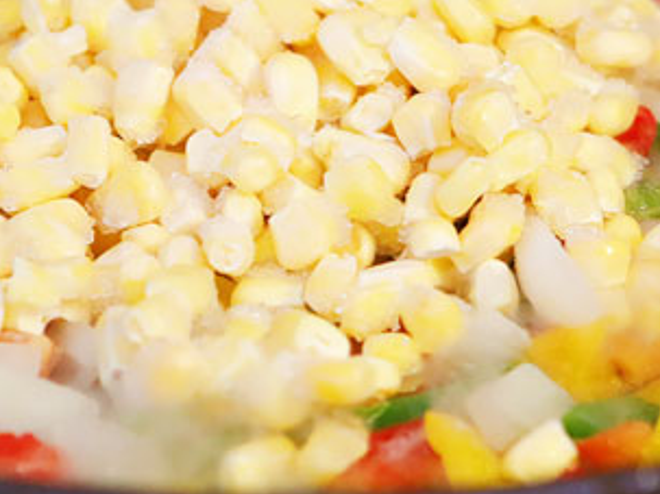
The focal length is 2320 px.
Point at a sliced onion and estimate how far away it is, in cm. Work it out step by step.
Pixel: (554, 277)
Edges: (523, 220), (582, 323)
Size in pixels = √((582 − 523)² + (323 − 220)²) = 119 px
Actual size ≈ 1.8 cm
Distance from the camera = focal length × actual size / size in pixels = 2320 × 1.8 / 119 = 35.1 cm
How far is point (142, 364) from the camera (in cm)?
33.1
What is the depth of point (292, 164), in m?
0.37
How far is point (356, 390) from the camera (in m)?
0.33
